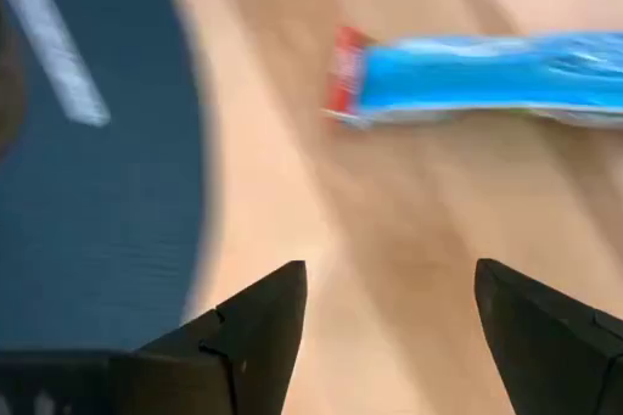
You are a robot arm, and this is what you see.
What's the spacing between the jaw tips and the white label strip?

~198mm

